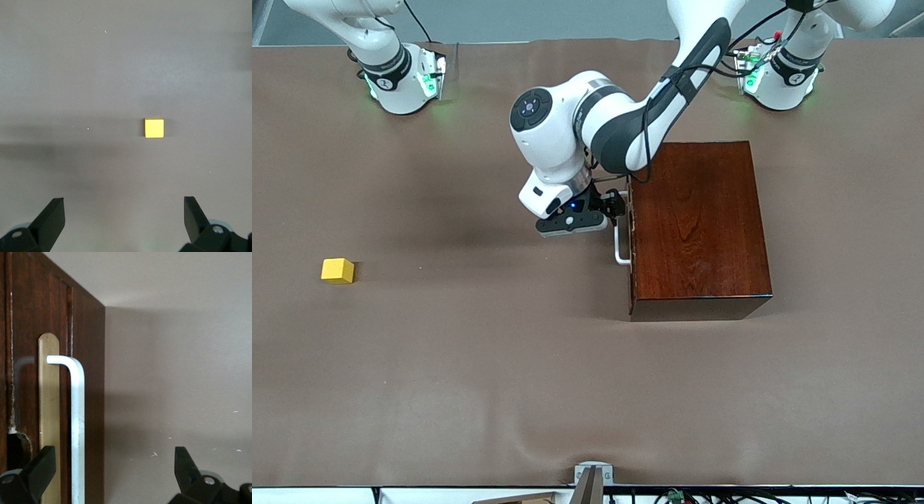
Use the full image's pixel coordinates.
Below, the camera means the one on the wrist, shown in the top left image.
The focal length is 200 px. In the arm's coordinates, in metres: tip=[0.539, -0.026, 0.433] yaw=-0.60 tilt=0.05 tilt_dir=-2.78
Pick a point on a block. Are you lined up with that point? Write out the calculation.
Block: pixel (154, 127)
Where the gripper would land: (136, 124)
Gap right in the image: about 0.047 m
Gap up in the image: about -0.004 m
Image right, in the arm's axes = (cos(yaw), sin(yaw)) = (cos(-0.60), sin(-0.60)) = (0.825, -0.565)
Image up, in the arm's axes = (-sin(yaw), cos(yaw)) = (0.565, 0.825)
Move = gap right * image right + gap up * image up = 0.047 * (0.825, -0.565) + (-0.004) * (0.565, 0.825) = (0.037, -0.030) m
New position = tip + move = (0.539, -0.026) + (0.037, -0.030) = (0.576, -0.056) m
Distance to move = sqrt(0.037^2 + (-0.030)^2) = 0.048 m
Lined up (within 0.02 m)? 0.048 >= 0.02, so no
